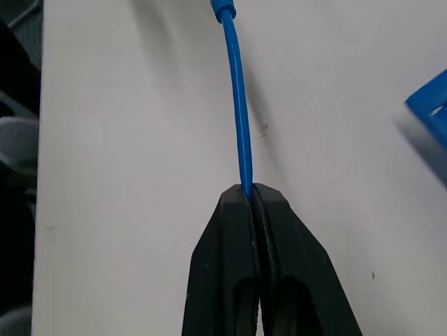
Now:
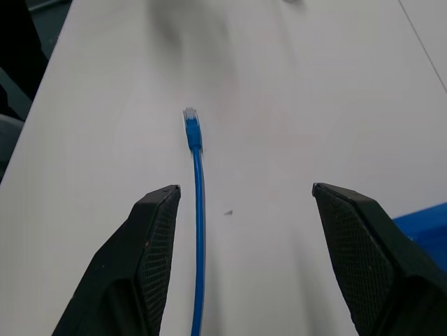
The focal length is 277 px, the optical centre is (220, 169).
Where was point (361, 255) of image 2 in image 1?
on the gripper
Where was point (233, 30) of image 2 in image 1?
out of view
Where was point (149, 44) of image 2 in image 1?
out of view
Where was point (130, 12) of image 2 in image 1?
out of view
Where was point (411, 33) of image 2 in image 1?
out of view
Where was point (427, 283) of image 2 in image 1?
on the gripper
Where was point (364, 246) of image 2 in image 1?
on the gripper
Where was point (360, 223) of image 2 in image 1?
on the gripper
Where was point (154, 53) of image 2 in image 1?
out of view
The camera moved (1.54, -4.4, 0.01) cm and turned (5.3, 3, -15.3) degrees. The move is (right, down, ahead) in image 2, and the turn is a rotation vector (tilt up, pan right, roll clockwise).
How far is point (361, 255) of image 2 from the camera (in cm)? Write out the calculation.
In image 1: it moves with the camera, so can't triangulate
Estimated depth ~ 7.0 cm
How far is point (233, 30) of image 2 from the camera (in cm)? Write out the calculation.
In image 1: out of view, so can't triangulate
Estimated depth ~ 28.9 cm
